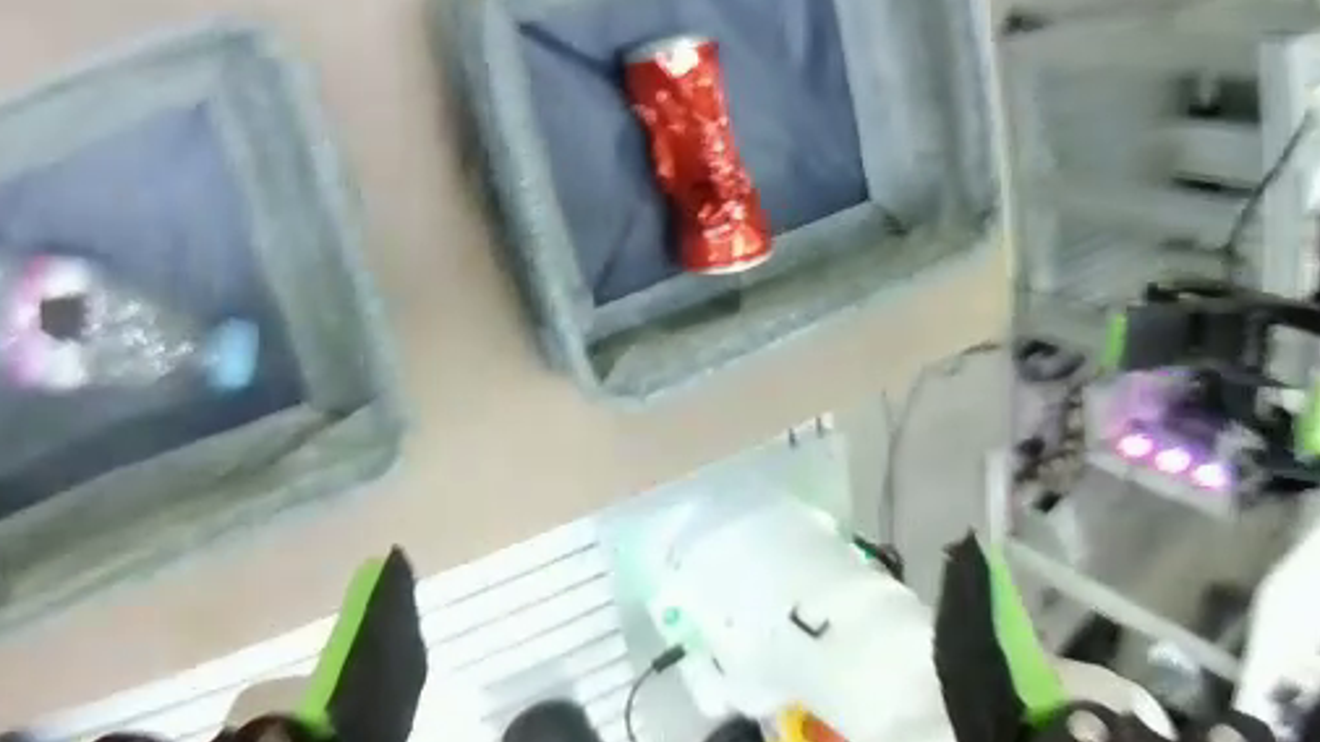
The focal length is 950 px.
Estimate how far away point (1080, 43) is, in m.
1.517
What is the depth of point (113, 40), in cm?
38.6
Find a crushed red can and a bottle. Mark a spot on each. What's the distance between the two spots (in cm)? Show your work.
Crushed red can: at (675, 77), depth ≈ 46.2 cm
Bottle: at (48, 320), depth ≈ 35.4 cm
Difference across the image ≈ 29.8 cm
Depth difference = 46.2 - 35.4 = 10.8 cm
Distance = sqrt(difference across the image^2 + depth difference^2) = sqrt(29.8^2 + 10.8^2) = 31.7 cm
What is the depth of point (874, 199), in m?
0.589
